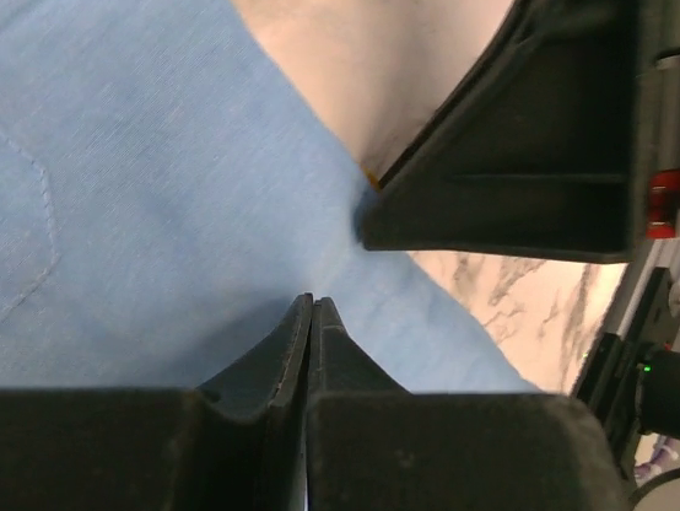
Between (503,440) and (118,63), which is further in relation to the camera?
(118,63)

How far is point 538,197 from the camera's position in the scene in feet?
0.449

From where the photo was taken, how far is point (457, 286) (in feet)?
0.734

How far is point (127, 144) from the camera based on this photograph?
121 millimetres

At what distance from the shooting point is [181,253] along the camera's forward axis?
0.133 m

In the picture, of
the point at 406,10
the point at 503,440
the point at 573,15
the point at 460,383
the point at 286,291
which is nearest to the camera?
the point at 503,440

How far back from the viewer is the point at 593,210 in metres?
0.134

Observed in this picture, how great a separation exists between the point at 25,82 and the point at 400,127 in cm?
13.0

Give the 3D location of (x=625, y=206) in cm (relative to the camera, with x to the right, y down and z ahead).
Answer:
(7.4, -1.3, 12.4)

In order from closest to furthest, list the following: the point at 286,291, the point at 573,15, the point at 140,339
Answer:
the point at 573,15 → the point at 140,339 → the point at 286,291

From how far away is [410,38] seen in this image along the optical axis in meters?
0.194

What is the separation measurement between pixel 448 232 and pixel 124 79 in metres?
0.102

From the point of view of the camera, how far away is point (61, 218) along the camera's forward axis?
0.368ft

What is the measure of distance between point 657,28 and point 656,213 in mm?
49

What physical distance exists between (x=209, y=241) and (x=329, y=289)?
0.048 meters

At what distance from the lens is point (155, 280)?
0.422ft

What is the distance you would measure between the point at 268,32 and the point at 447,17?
3.78 inches

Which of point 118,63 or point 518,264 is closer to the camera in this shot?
point 118,63

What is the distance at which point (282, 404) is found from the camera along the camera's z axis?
0.072 m

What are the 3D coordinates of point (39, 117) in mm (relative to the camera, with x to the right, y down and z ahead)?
(-69, -32, 108)

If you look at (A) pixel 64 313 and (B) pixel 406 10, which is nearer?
(A) pixel 64 313

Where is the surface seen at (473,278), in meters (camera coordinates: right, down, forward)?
(0.064, 0.011, 0.232)

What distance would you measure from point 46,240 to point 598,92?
0.137 m
